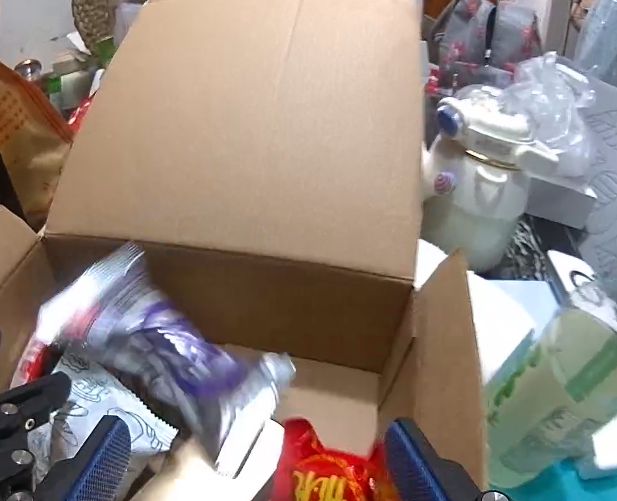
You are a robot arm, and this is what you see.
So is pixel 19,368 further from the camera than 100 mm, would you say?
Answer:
Yes.
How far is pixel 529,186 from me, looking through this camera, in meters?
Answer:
0.290 m.
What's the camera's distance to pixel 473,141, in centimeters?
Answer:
27.1 cm.
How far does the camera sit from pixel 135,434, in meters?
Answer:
0.149 m.
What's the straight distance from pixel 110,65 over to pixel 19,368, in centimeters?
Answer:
23.0 cm.
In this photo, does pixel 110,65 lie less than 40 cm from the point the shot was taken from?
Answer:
Yes.
